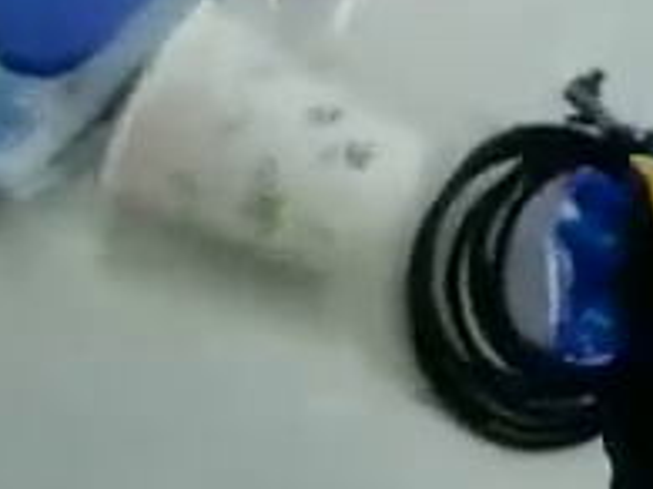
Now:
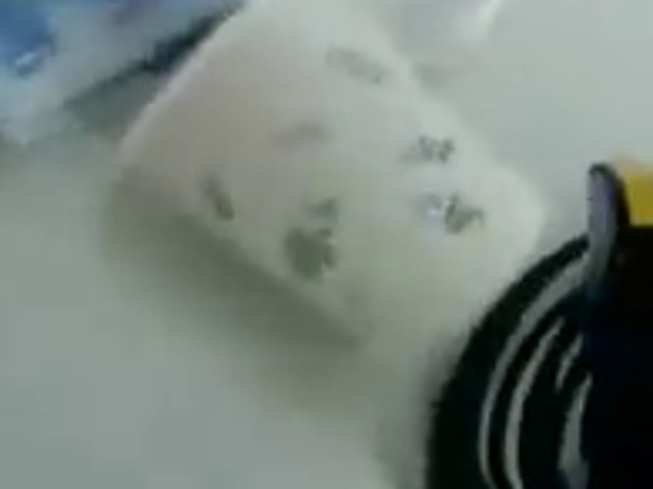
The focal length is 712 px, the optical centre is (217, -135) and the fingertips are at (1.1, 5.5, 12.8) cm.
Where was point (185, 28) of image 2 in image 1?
[120, 82]
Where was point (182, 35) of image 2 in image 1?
[118, 88]
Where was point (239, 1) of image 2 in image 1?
[154, 52]
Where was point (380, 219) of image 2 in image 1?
[306, 172]
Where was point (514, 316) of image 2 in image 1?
[444, 218]
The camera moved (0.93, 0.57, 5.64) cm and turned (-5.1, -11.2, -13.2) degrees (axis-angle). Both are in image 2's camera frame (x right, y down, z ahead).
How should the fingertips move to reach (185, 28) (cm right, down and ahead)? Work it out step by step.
Same point in image 1: (120, 82)
Lens distortion: too large to triangulate
Estimated depth ≈ 19.7 cm
Right of the camera = (x - centre x) × depth / focal length = (185 - 217) × 19.7 / 712 = -0.9 cm
Down from the camera = (y - centre y) × depth / focal length = (28 - (-135)) × 19.7 / 712 = 4.5 cm
Offset = (right, down, depth) - fingertips = (-0.9, 4.5, 19.7) - (1.1, 5.5, 12.8) = (-2.0, -1.0, 6.9) cm
Between the fingers? no
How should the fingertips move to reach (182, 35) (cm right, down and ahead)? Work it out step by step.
Same point in image 1: (118, 88)
Lens distortion: too large to triangulate
Estimated depth ≈ 19.5 cm
Right of the camera = (x - centre x) × depth / focal length = (182 - 217) × 19.5 / 712 = -1.0 cm
Down from the camera = (y - centre y) × depth / focal length = (35 - (-135)) × 19.5 / 712 = 4.7 cm
Offset = (right, down, depth) - fingertips = (-1.0, 4.7, 19.5) - (1.1, 5.5, 12.8) = (-2.1, -0.8, 6.7) cm
Between the fingers? no
